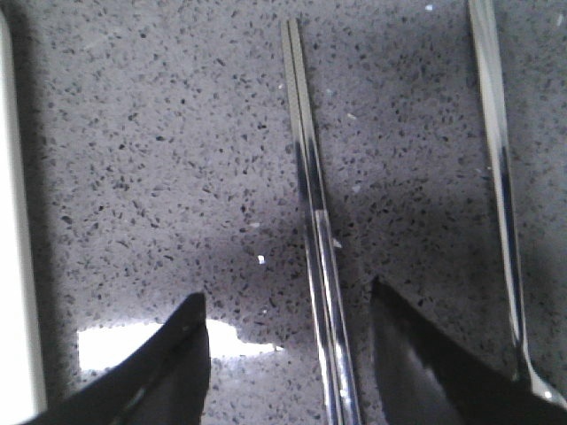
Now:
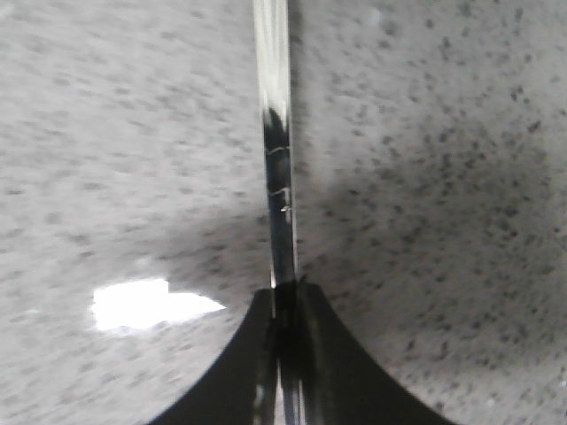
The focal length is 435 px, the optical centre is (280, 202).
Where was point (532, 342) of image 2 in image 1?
out of view
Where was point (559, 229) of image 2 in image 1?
out of view
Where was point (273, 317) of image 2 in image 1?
on the gripper
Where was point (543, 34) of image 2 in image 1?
out of view
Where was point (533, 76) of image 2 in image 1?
out of view
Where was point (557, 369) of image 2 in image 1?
out of view
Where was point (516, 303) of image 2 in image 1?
out of view
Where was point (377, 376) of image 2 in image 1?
on the gripper
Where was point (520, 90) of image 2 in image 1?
out of view
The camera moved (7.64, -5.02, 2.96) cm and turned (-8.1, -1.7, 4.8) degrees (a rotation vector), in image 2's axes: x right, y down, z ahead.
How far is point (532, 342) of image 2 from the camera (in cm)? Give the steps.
Same point in image 1: out of view, so can't triangulate
Estimated depth ≈ 12.5 cm
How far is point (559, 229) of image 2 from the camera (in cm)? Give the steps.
Same point in image 1: out of view, so can't triangulate
Estimated depth ≈ 12.1 cm
